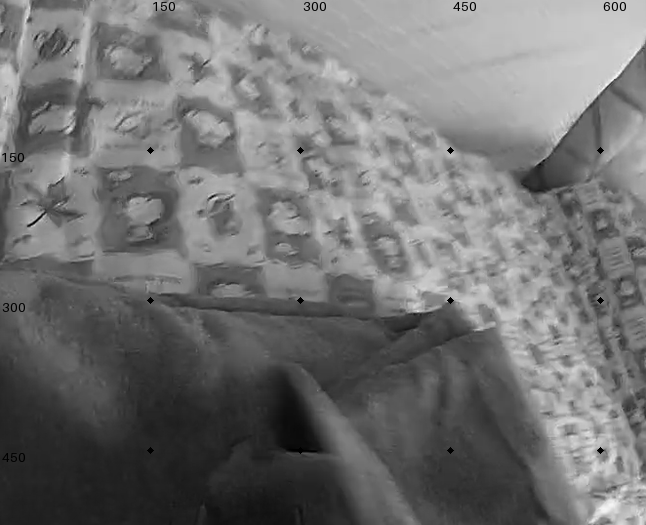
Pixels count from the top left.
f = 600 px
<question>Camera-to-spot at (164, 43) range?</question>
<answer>about 11.8 inches</answer>
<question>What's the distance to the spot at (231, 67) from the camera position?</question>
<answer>about 13.1 inches</answer>
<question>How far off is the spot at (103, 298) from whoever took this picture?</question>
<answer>about 6.6 inches</answer>
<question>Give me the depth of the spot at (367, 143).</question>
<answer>about 16.1 inches</answer>
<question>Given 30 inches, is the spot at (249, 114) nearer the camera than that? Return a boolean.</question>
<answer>true</answer>
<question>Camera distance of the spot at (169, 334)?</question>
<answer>about 6.9 inches</answer>
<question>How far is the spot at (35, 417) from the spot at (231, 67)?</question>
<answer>about 9.9 inches</answer>
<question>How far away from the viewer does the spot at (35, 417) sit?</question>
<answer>about 5.2 inches</answer>
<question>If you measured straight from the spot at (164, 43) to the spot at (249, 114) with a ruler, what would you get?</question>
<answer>about 2.4 inches</answer>
